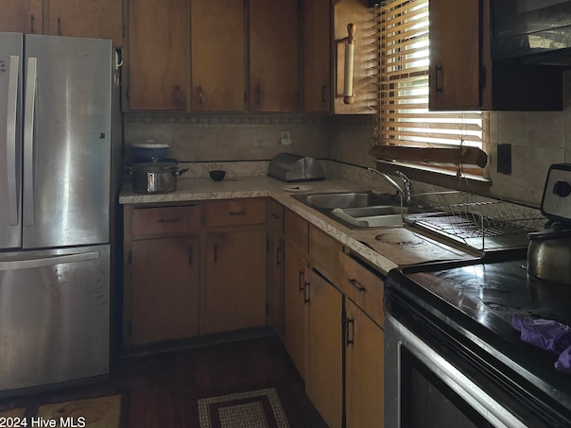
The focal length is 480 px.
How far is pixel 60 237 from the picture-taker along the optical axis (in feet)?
7.67

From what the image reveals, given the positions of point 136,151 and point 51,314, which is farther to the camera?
point 136,151

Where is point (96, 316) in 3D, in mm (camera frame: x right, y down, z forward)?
(-951, 520, 2431)

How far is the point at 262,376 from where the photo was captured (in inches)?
97.8

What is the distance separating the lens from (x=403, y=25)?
2.43 m

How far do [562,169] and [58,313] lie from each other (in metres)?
2.25

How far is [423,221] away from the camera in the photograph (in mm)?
1809

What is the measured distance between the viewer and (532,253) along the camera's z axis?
1199 millimetres

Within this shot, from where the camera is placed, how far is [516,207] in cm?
173

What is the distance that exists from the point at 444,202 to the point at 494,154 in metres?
0.37

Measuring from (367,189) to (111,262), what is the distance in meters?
1.46

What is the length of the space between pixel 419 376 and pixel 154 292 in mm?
1937

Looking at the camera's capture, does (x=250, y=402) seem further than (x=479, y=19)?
Yes

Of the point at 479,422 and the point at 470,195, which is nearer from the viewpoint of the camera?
the point at 479,422

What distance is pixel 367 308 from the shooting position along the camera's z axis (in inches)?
61.3

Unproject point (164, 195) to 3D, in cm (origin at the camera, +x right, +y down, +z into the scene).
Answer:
(-67, -10, 265)

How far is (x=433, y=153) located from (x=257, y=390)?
139 centimetres

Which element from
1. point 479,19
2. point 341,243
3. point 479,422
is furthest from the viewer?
point 341,243

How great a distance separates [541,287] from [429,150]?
0.98 meters

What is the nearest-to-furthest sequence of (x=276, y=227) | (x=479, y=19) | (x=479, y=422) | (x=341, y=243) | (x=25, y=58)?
(x=479, y=422) < (x=479, y=19) < (x=341, y=243) < (x=25, y=58) < (x=276, y=227)

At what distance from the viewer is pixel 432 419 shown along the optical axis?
1.04 metres

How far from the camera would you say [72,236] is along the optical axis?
2356mm

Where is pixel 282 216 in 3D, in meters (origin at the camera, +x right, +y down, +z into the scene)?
(-0.02, 0.02, 2.65)
